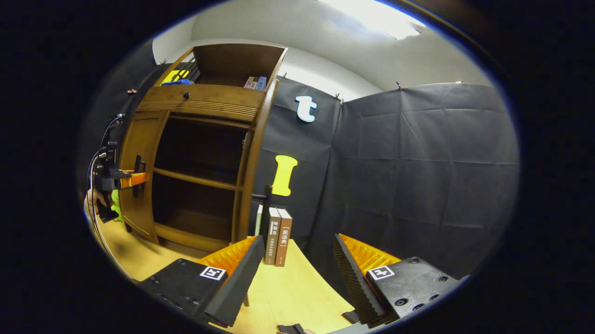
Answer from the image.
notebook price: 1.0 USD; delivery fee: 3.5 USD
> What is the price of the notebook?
The notebook costs 1.0 USD.
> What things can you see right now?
Wooden cabinet, books, table, letter shapes, black cloth, gripper fingers, ceiling light
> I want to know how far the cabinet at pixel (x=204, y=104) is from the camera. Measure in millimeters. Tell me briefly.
Somewhere near 383 mm.
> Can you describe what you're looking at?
I see a brown wooden cabinet with an open door on a light wooden table, some upright books beside it, and black cloth behind with two letter shapes on it.
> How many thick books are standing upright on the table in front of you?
There are two thick books standing upright.
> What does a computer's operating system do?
It manages the computer's hardware and lets other programs run.
